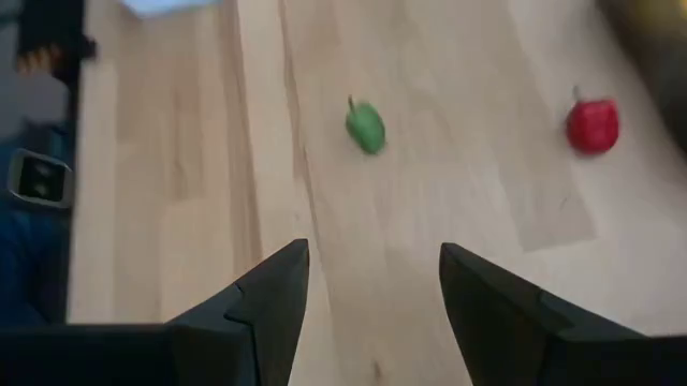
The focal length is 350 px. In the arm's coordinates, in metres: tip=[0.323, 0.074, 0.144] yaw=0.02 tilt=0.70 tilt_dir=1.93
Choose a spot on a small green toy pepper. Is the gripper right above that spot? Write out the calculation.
Small green toy pepper: at (366, 129)
Spot straight below the gripper: (416, 281)
Offset right in the picture: about -0.029 m
Offset up in the picture: about 0.110 m
Picture right, in the arm's axes = (cos(yaw), sin(yaw)) = (cos(0.02), sin(0.02)) = (1.000, 0.020)
Picture up, in the arm's axes = (-sin(yaw), cos(yaw)) = (-0.020, 1.000)
Move = offset right * picture right + offset up * picture up = -0.029 * (1.000, 0.020) + 0.110 * (-0.020, 1.000) = (-0.031, 0.109) m
Target = tip + move = (0.323, 0.074) + (-0.031, 0.109) = (0.292, 0.183) m
Length of the move = sqrt((-0.031)^2 + 0.109^2) = 0.113 m
Lined up (within 0.02 m)? 0.113 >= 0.02, so no
